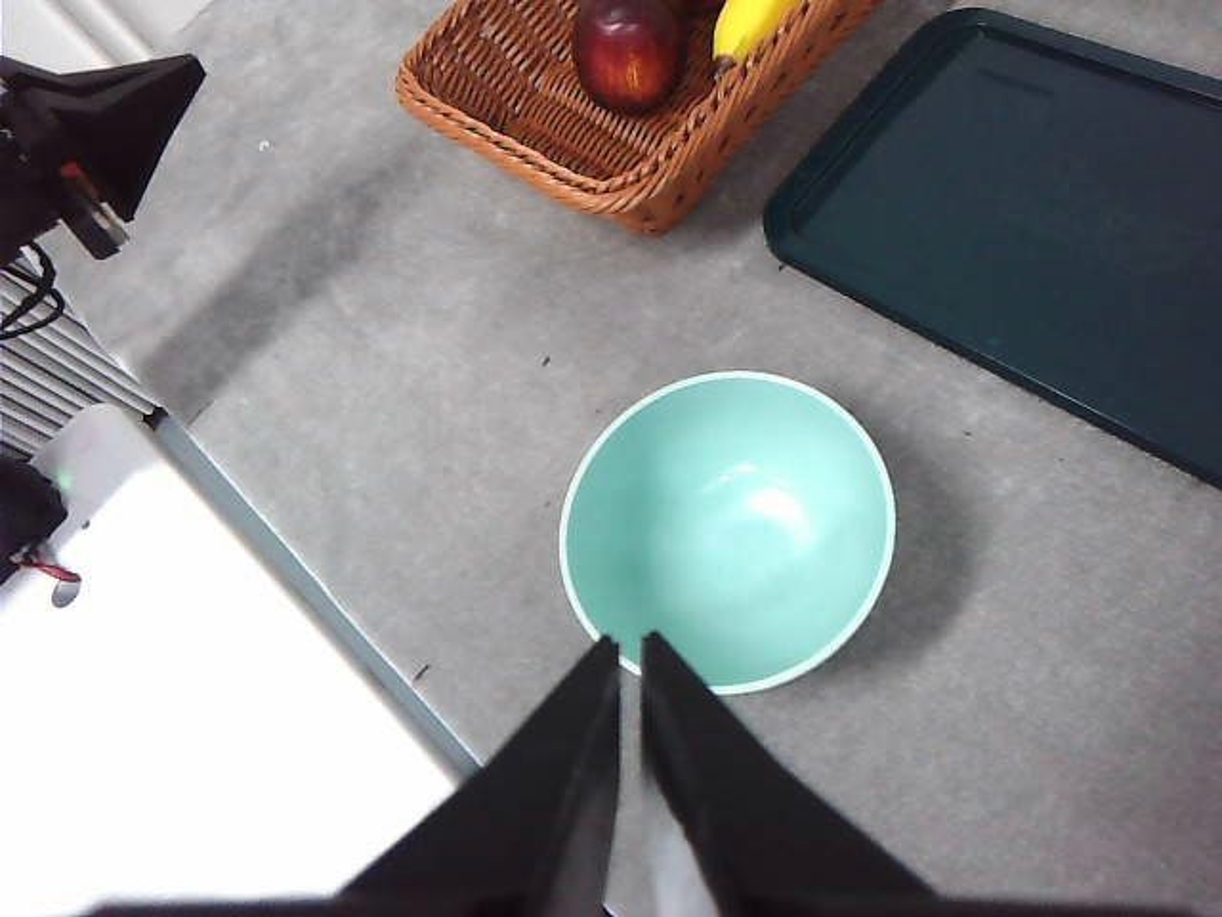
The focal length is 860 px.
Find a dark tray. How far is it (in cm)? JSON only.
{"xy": [1032, 211], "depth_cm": 37.3}
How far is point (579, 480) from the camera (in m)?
0.323
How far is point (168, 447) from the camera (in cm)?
49.3
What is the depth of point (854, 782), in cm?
30.5
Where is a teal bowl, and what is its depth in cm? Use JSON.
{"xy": [726, 524], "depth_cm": 35.7}
